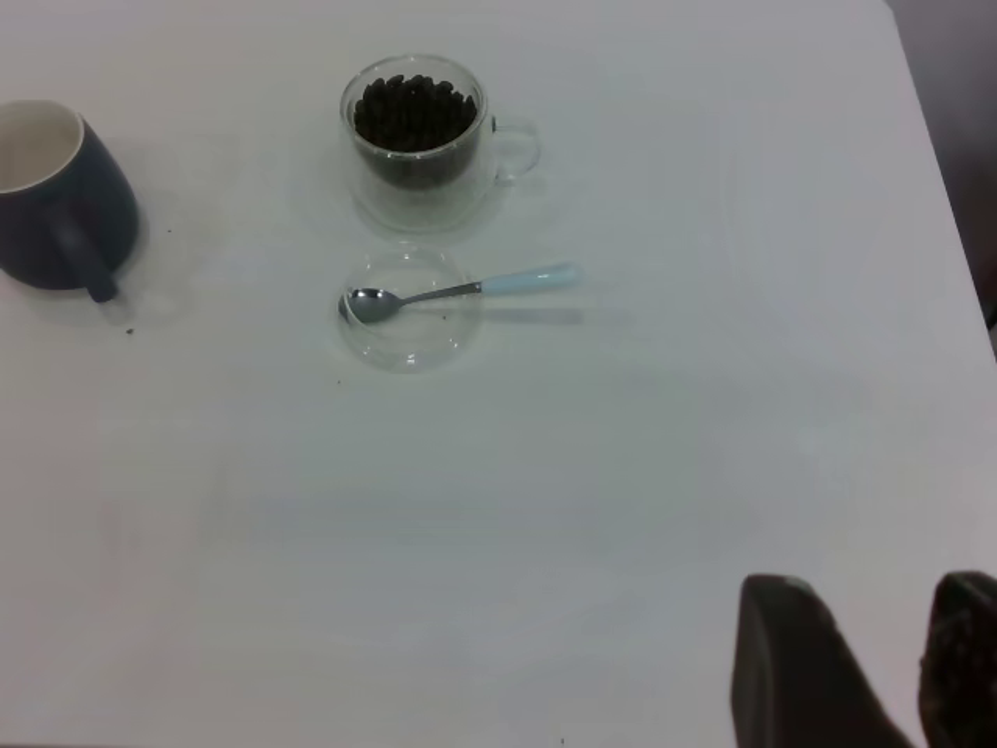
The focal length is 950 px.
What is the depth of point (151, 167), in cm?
62.7
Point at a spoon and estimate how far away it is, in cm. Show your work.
Pixel: (371, 304)
Opposite edges: (338, 309), (578, 280)
Size in the image = √((578 - 338)² + (309 - 280)²) = 242 px
Physical size ≈ 14.6 cm
Depth = focal length × physical size / size in the image = 950 × 14.6 / 242 = 57.3 cm
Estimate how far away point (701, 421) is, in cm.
52.3
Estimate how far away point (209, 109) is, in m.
0.654
